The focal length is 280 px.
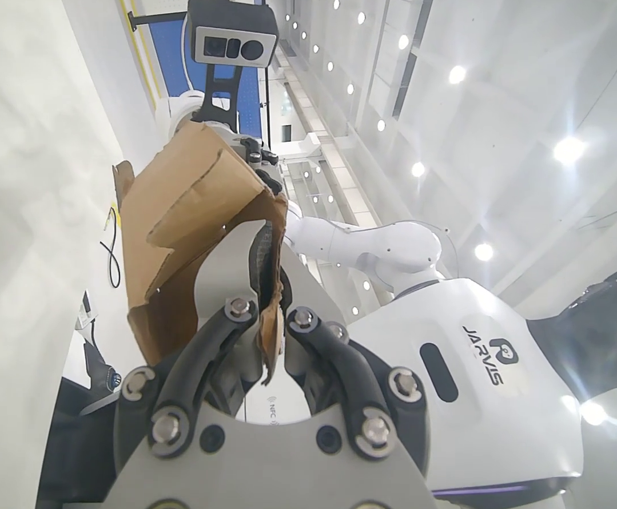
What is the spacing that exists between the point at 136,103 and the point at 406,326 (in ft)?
9.174

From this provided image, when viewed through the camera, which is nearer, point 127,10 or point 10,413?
point 10,413

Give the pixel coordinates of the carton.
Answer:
[182, 207]

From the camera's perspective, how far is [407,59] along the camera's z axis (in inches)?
191.56

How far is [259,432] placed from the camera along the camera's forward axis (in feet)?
0.193

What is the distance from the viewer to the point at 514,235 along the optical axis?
425.5 cm

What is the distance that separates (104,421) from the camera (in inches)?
22.91

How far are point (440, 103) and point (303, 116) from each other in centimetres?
345.3

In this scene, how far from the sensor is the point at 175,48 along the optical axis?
2.172m

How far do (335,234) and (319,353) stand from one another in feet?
1.508

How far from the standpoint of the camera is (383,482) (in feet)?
0.174

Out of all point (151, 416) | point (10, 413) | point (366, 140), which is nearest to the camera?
point (151, 416)

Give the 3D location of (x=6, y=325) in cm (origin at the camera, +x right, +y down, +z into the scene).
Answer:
(-27.5, 6.6, 20.7)

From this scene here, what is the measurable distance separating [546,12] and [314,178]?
4.716 metres

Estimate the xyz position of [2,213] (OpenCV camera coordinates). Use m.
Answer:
(-0.285, -0.038, 0.209)

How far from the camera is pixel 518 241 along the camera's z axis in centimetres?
423.0

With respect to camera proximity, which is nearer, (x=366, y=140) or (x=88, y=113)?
(x=88, y=113)

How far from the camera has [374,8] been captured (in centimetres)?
498.3
